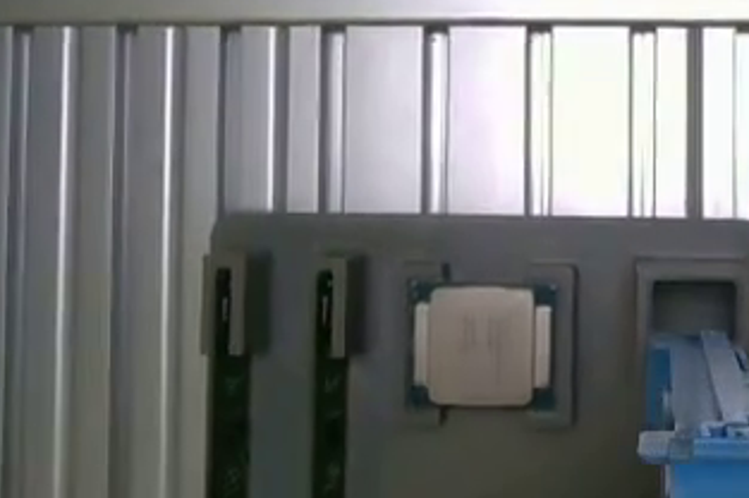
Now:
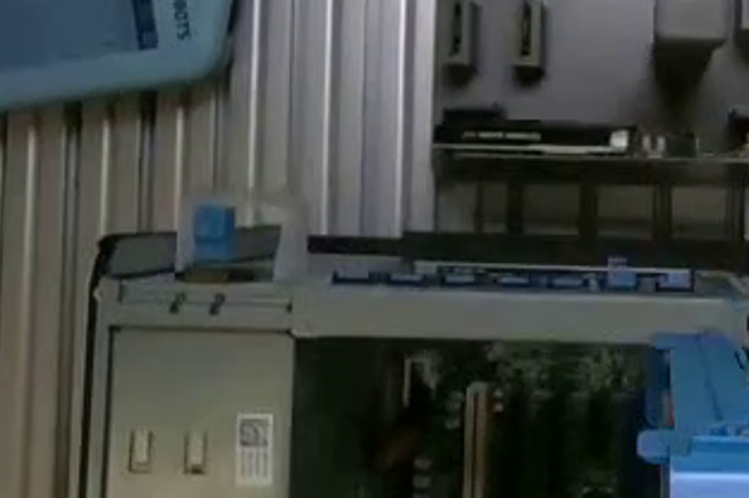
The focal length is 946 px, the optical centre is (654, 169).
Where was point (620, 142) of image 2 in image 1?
out of view
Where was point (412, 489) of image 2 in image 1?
out of view
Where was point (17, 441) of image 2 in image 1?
out of view
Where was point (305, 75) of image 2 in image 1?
out of view
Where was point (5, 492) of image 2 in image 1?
out of view
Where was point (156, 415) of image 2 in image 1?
out of view
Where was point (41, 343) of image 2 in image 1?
out of view
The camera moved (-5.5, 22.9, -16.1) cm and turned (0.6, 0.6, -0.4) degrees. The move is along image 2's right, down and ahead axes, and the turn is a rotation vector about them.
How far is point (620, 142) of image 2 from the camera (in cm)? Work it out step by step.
In image 1: out of view, so can't triangulate
Depth ~ 43.1 cm
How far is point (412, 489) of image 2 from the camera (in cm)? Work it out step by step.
In image 1: out of view, so can't triangulate
Depth ~ 47.1 cm
